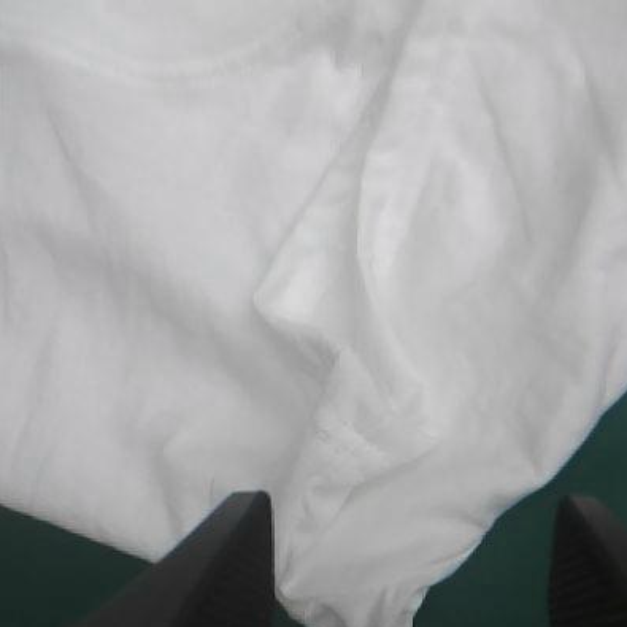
<question>Horizontal and vertical move so the jaws point at the white T-shirt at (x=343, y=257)?</question>
<answer>0.019 metres left and 0.015 metres up.</answer>
<question>Going 0.2 metres along the direction the fingers point: short of the white T-shirt still?
a. Yes b. No</question>
<answer>b. No</answer>
